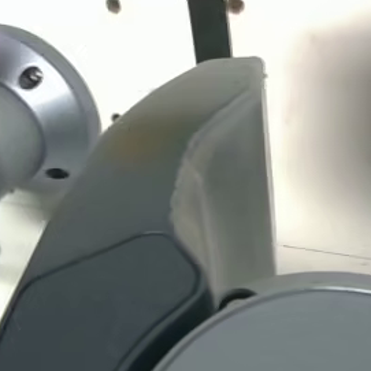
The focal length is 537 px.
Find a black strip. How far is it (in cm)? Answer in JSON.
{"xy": [209, 24], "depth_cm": 25.6}
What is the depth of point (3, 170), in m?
0.27
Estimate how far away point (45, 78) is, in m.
0.28
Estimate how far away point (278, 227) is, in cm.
30.1
